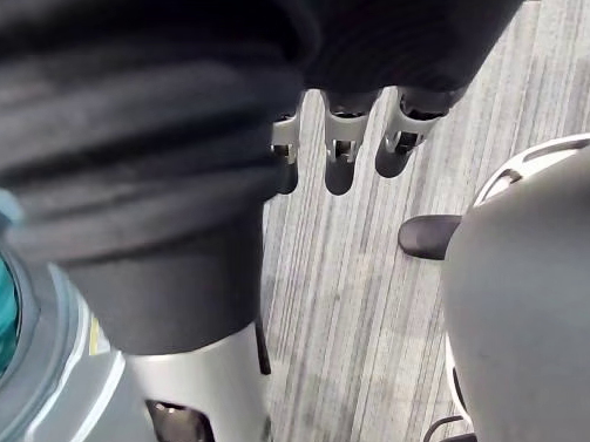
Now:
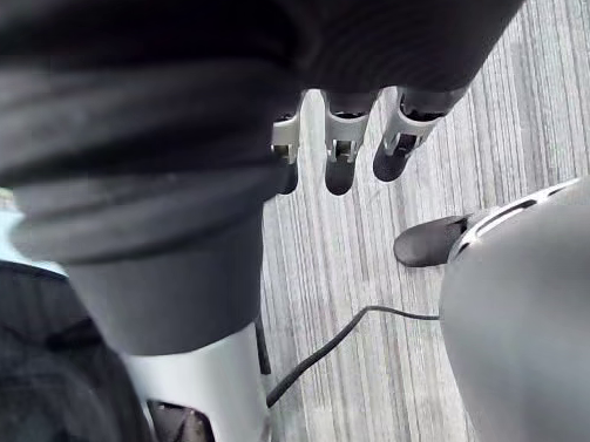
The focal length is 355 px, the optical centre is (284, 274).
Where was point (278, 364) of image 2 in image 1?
hidden
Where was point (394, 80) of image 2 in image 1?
on the gripper
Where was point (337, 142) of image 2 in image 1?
on the gripper
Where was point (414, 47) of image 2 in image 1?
on the gripper
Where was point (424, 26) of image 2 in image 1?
on the gripper
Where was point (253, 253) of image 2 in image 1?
on the gripper
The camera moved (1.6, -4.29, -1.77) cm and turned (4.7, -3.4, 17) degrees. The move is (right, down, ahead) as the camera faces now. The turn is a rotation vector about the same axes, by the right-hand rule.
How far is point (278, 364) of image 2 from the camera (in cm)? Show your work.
In image 1: hidden, so can't triangulate
Depth by eye ≈ 69.7 cm
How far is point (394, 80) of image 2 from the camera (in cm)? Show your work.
In image 1: it moves with the camera, so can't triangulate
Depth by eye ≈ 8.6 cm
